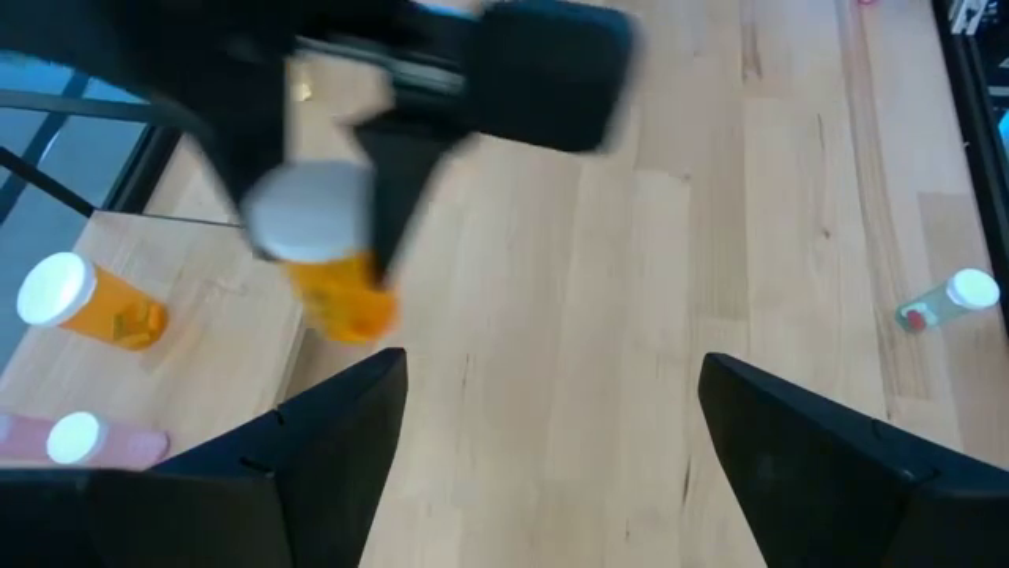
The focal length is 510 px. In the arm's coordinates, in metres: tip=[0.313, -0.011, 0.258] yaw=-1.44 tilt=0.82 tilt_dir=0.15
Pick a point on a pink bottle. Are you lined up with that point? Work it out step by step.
Pink bottle: at (92, 442)
Where the gripper would land if it went straight down: (534, 492)
Error right in the picture ≈ -0.238 m
Error up in the picture ≈ 0.016 m
Picture right, in the arm's axes = (cos(yaw), sin(yaw)) = (cos(-1.44), sin(-1.44)) = (0.130, -0.991)
Picture up, in the arm's axes = (-sin(yaw), cos(yaw)) = (0.991, 0.130)
Move = error right · picture right + error up · picture up = -0.238 · (0.130, -0.991) + 0.016 · (0.991, 0.130) = (-0.015, 0.238) m
New position = tip + move = (0.313, -0.011) + (-0.015, 0.238) = (0.298, 0.227) m
Length of the move = √((-0.015)² + 0.238²) = 0.238 m
Lined up (within 0.02 m)? 0.238 ≥ 0.02, so no
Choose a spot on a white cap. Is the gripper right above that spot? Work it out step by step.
White cap: at (57, 286)
Where the gripper would land if it went straight down: (534, 492)
Error right in the picture ≈ -0.280 m
Error up in the picture ≈ 0.103 m
Picture right, in the arm's axes = (cos(yaw), sin(yaw)) = (cos(-1.44), sin(-1.44)) = (0.130, -0.991)
Picture up, in the arm's axes = (-sin(yaw), cos(yaw)) = (0.991, 0.130)
Move = error right · picture right + error up · picture up = -0.280 · (0.130, -0.991) + 0.103 · (0.991, 0.130) = (0.066, 0.291) m
New position = tip + move = (0.313, -0.011) + (0.066, 0.291) = (0.379, 0.280) m
Length of the move = √(0.066² + 0.291²) = 0.298 m
Lined up (within 0.02 m)? 0.298 ≥ 0.02, so no
